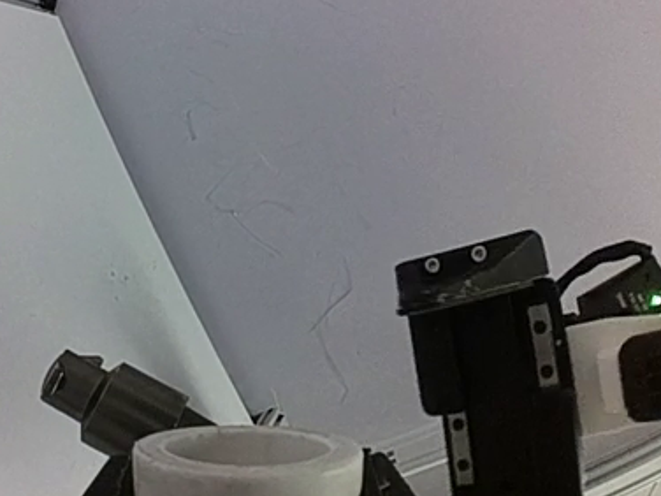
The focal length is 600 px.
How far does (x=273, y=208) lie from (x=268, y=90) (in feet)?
0.55

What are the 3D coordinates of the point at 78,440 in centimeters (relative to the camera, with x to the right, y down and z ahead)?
(-23.6, 19.2, 52.4)

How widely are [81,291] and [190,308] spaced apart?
0.24 meters

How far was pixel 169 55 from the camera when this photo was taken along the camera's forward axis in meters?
0.83

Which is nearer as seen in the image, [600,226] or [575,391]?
[575,391]

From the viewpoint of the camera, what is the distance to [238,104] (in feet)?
2.74

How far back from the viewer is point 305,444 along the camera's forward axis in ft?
0.32

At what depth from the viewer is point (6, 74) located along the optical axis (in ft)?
2.07

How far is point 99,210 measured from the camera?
0.73m

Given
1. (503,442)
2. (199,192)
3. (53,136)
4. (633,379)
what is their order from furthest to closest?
(199,192), (53,136), (503,442), (633,379)

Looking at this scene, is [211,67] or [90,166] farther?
[211,67]

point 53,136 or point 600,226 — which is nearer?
point 53,136

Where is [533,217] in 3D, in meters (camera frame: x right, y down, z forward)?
(0.282, -0.037, 0.801)

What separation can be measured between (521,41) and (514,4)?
5.2 centimetres

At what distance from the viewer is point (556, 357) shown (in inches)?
10.06

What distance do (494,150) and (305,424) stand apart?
1.617 feet

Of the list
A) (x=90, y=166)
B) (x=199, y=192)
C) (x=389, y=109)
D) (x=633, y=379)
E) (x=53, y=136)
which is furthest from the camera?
(x=199, y=192)

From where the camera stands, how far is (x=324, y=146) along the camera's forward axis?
0.83 meters

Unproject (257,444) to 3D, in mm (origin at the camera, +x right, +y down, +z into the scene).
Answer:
(-12, 34, 99)

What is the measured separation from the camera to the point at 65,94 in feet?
2.48

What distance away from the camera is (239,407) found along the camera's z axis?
2.859 ft

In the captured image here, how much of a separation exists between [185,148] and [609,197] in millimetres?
616

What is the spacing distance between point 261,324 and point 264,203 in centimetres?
18.2
